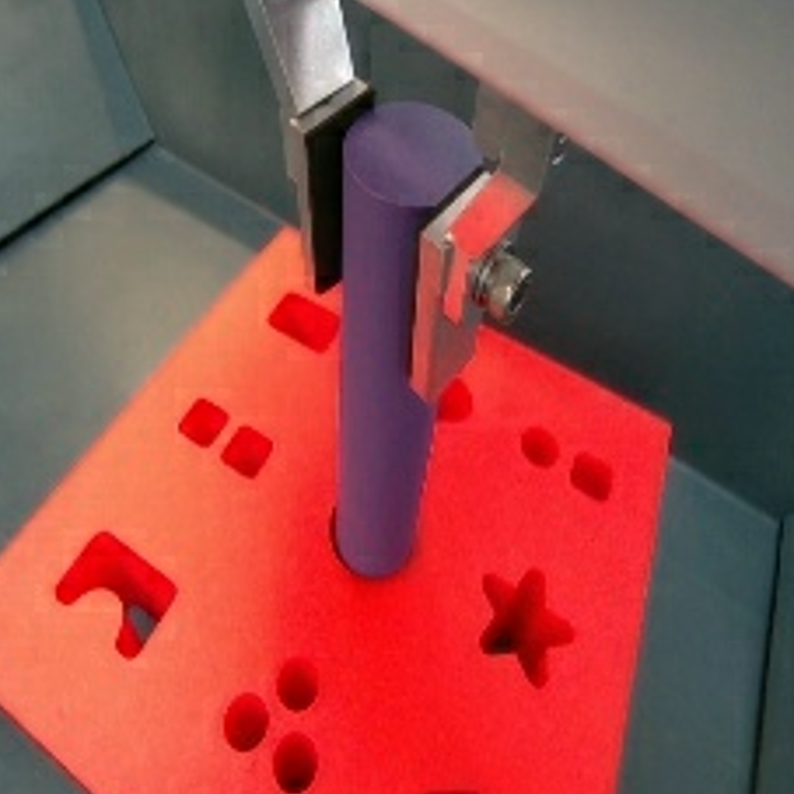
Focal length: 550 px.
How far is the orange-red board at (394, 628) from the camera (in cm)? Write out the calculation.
Actual size ~ 23.0 cm
Edge pixels: (75, 469), (620, 742)
Size in the image = sqrt((620 - 75)**2 + (742 - 469)**2) = 610 px
Depth = focal length * actual size / size in the image = 550 * 23.0 / 610 = 20.7 cm
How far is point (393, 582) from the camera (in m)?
0.22
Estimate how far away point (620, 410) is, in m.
0.27
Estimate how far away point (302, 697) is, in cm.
20.6
